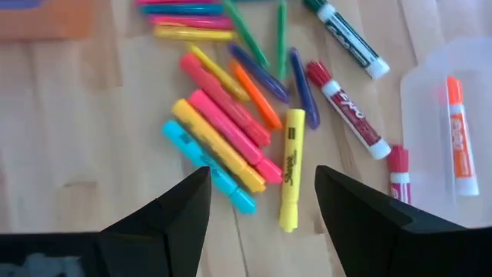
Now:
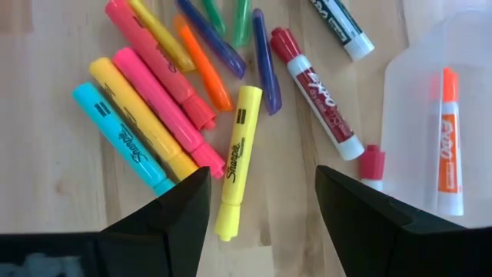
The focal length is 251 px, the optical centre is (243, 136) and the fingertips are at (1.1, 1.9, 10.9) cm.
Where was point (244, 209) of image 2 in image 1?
[300, 206]
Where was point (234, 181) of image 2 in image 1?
[292, 184]
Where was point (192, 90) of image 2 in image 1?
[250, 116]
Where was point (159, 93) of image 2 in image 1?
[226, 122]
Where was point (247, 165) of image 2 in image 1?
[299, 171]
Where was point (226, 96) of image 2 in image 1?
[277, 118]
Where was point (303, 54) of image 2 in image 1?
[333, 78]
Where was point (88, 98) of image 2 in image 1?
[173, 131]
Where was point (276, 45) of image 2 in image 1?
[311, 74]
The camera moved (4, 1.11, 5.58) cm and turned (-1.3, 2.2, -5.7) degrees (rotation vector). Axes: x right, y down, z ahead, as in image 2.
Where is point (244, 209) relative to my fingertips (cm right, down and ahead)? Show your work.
Match in image 1: (300, 206)
Lens distortion: small
With the camera's turn undone = (300, 206) rotated by (1.3, -2.2, 5.7) degrees = (283, 204)
Parallax in x = 283 - 244 = 39 px
Pixels from centre = 283 - 243 = 40 px
Depth = (focal length · move right - pixels from centre · move ahead) / parallax = (251 · 4 - 40 · 5.58) / 39 = (1004 - 223.2) / 39 = 780.8 / 39 = 20.0 cm
Right of the camera = (x - centre x) · depth / focal length = (244 - 243) · 20.0 / 251 = 0.1 cm
Down from the camera = (y - centre y) · depth / focal length = (209 - 136) · 20.0 / 251 = 5.8 cm
From the fingertips = (right, down, depth) - fingertips = (0.1, 5.8, 20.0) - (1.1, 1.9, 10.9) = (-1.0, 3.9, 9.1) cm
Would the fingertips close on that exact spot? no
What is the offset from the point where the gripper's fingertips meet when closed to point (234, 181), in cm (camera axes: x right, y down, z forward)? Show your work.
Match in image 1: (292, 184)
Lens distortion: small
With the camera's turn undone = (292, 184) rotated by (1.3, -2.2, 5.7) degrees = (277, 182)
Parallax in x = 277 - 234 = 43 px
Pixels from centre = 277 - 243 = 34 px
Depth = (focal length · move right - pixels from centre · move ahead) / parallax = (251 · 4 - 34 · 5.58) / 43 = (1004 - 189.72) / 43 = 814.28 / 43 = 18.9 cm
Right of the camera = (x - centre x) · depth / focal length = (234 - 243) · 18.9 / 251 = -0.7 cm
Down from the camera = (y - centre y) · depth / focal length = (181 - 136) · 18.9 / 251 = 3.4 cm
From the fingertips = (right, down, depth) - fingertips = (-0.7, 3.4, 18.9) - (1.1, 1.9, 10.9) = (-1.8, 1.5, 8.0) cm
Would the fingertips close on that exact spot? no
